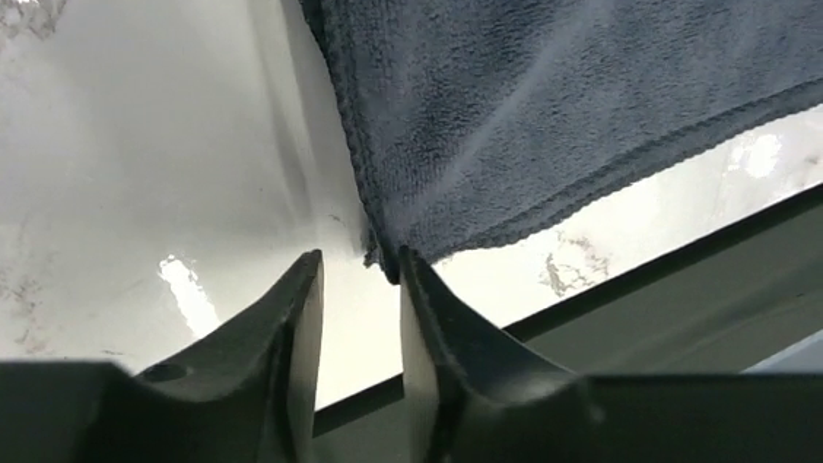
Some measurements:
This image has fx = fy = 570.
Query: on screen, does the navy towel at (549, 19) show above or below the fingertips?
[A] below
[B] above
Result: B
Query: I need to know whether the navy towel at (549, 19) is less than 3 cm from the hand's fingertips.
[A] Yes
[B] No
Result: B
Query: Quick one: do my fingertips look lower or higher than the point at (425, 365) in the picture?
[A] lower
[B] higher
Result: B
